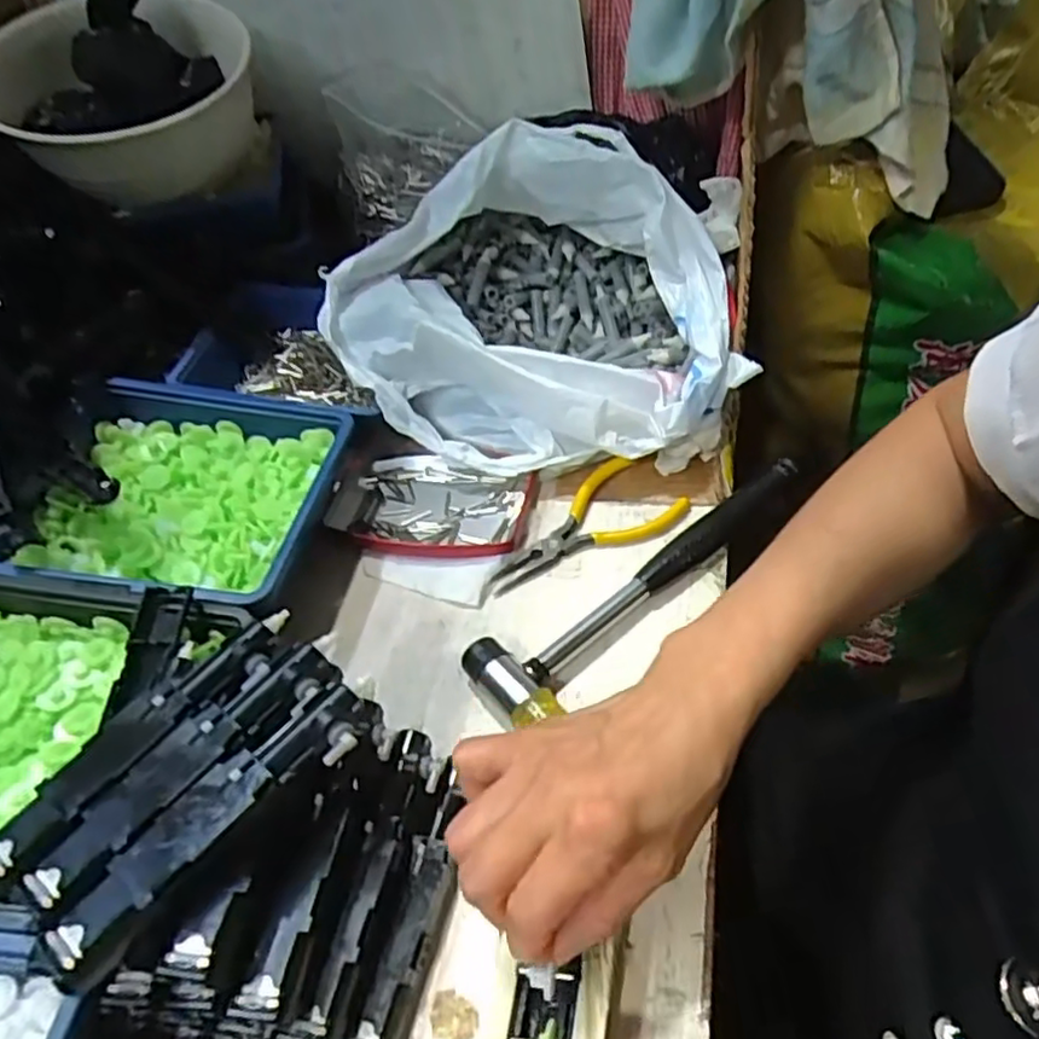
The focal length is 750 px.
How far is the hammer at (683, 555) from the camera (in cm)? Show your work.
Opposite edges: (463, 671), (799, 470)
Physical size parallel to the image plane ≈ 22.1 cm
Size in pixels = sqrt((799 - 463)^2 + (671 - 470)^2) = 392 px
Depth = focal length * physical size / size in pixels = 750 * 22.1 / 392 = 42.3 cm
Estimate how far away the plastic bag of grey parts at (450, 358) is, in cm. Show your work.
Opposite edges: (434, 185), (682, 469)
Physical size parallel to the image plane ≈ 25.1 cm
Size in pixels = sqrt((682 - 434)^2 + (469 - 185)^2) = 377 px
Depth = focal length * physical size / size in pixels = 750 * 25.1 / 377 = 49.9 cm
